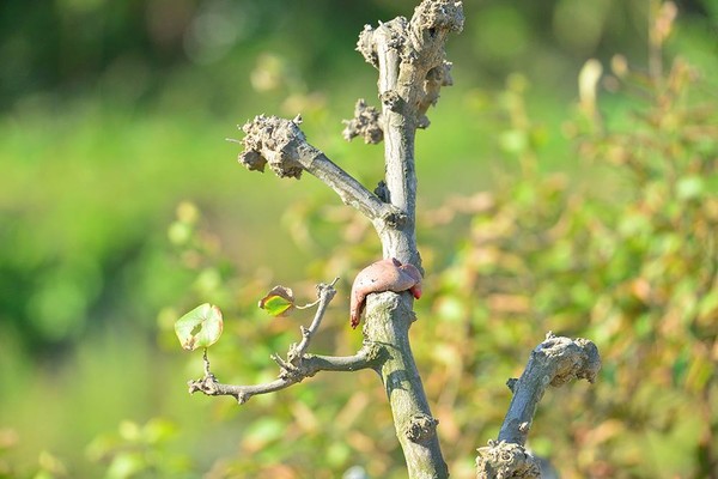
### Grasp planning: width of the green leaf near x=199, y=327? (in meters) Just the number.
0.03

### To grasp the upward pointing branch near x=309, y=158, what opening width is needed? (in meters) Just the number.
0.02

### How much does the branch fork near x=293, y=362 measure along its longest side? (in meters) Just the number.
0.12

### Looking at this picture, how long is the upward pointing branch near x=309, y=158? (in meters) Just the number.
0.12

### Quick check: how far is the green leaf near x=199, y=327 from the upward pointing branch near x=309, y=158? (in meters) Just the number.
0.13

